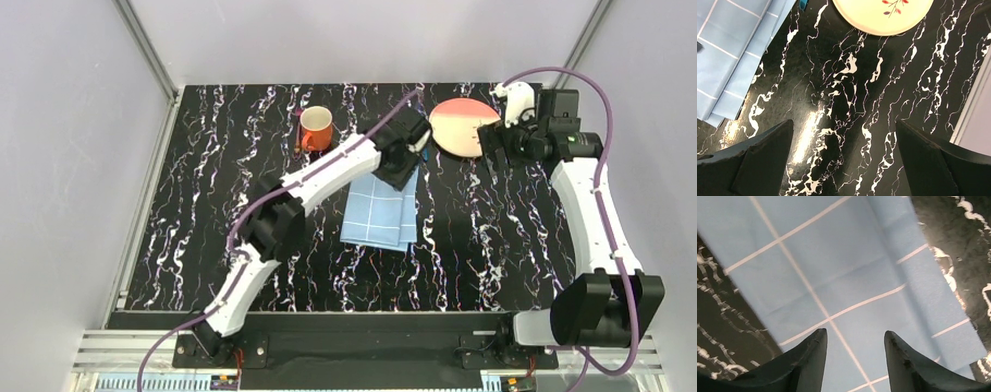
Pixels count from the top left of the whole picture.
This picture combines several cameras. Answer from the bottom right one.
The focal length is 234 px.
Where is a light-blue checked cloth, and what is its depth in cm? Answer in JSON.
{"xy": [816, 248], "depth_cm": 20.5}
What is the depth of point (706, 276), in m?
0.23
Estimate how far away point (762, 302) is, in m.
0.22
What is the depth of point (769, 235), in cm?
19.6
